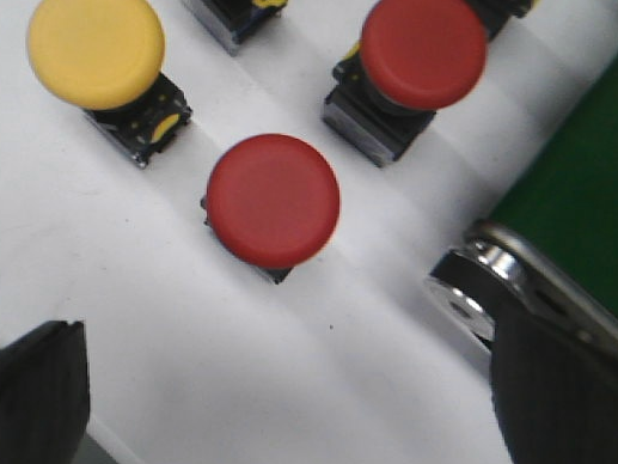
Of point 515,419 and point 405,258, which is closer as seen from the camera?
point 515,419

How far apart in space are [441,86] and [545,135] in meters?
0.103

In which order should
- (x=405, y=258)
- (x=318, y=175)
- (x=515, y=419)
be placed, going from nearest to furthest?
(x=515, y=419), (x=318, y=175), (x=405, y=258)

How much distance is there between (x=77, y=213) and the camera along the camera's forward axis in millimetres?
228

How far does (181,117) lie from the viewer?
212 mm

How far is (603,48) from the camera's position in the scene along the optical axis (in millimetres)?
262

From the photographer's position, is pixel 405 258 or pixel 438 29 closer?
pixel 438 29

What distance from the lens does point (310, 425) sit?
0.228 metres

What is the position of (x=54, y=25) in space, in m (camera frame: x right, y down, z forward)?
(-0.071, -0.058, 0.162)

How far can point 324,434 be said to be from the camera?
22.8 cm

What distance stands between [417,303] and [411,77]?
0.101m

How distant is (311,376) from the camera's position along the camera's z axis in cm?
23.0

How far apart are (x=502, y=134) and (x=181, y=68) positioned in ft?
0.453

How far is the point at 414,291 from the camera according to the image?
0.240 metres

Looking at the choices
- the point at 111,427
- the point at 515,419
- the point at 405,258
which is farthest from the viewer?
the point at 405,258

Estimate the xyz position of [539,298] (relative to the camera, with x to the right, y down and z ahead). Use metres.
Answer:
(0.071, 0.020, 0.184)

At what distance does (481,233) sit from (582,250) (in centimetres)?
2.9

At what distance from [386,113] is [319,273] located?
0.228 feet

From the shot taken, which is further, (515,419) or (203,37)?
(203,37)

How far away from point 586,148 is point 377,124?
68 millimetres

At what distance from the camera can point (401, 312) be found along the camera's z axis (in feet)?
0.782

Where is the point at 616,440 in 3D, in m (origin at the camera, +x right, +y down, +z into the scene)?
(0.038, 0.026, 0.076)

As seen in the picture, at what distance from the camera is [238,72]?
24.4 centimetres
